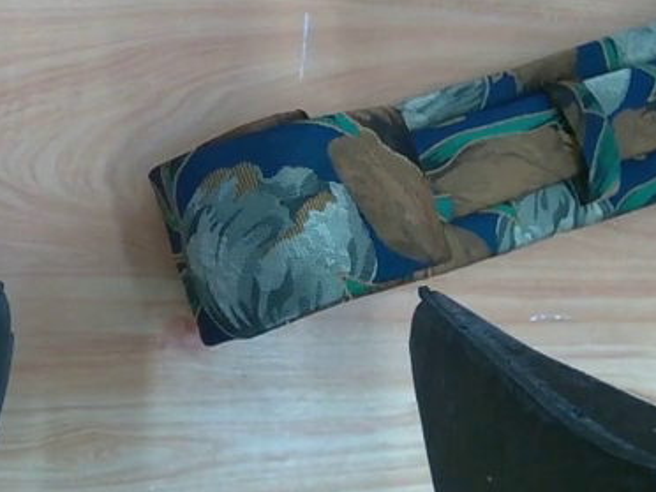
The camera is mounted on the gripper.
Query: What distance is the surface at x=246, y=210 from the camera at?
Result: 19.6cm
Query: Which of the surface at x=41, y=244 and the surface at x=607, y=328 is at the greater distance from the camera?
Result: the surface at x=607, y=328
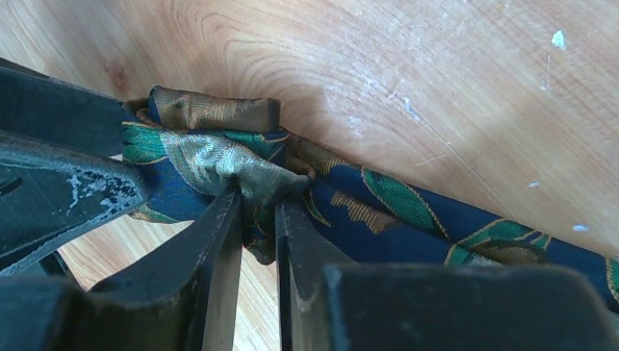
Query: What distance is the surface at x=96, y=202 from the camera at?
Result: 13.1cm
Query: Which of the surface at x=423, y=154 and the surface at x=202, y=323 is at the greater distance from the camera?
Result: the surface at x=423, y=154
